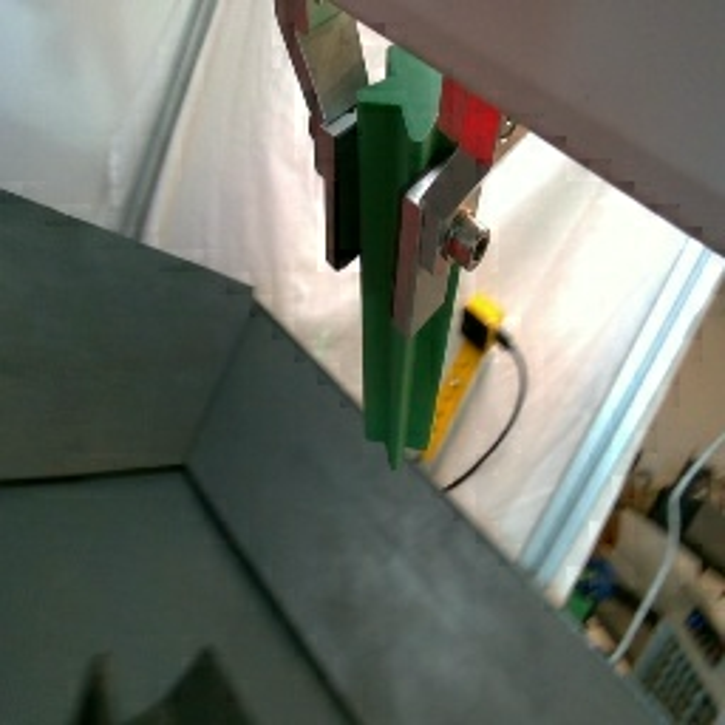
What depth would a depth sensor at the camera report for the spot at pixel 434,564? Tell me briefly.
Roughly 48.4 centimeters.

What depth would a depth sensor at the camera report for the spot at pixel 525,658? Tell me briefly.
Roughly 43.6 centimeters.

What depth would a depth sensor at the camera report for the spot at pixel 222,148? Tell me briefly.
Roughly 92.9 centimeters.

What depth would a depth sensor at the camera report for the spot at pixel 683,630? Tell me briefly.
Roughly 121.5 centimeters.

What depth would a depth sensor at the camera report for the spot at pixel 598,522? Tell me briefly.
Roughly 53.2 centimeters.

